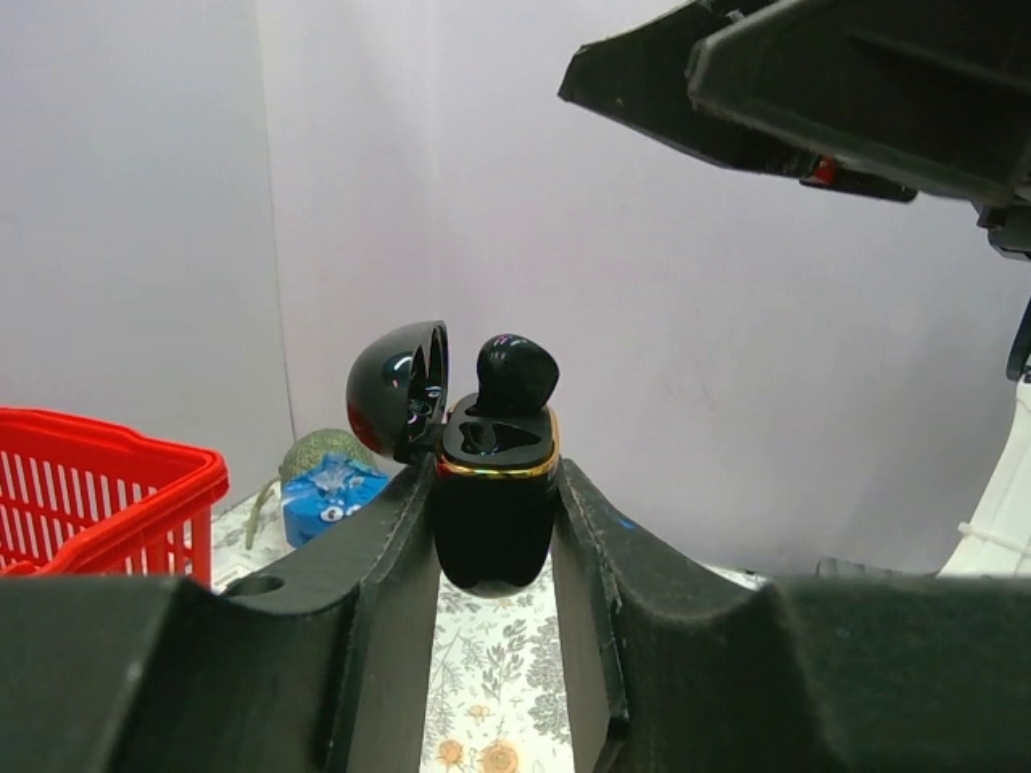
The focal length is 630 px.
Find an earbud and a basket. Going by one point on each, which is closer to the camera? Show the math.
Earbud: pixel (517, 371), depth ≈ 13.0 cm
Basket: pixel (102, 498), depth ≈ 47.8 cm
Compare the depths: 13.0 < 47.8
Closer to the camera: earbud
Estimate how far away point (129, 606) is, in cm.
3.3
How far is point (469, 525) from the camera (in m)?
0.115
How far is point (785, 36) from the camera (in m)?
0.138
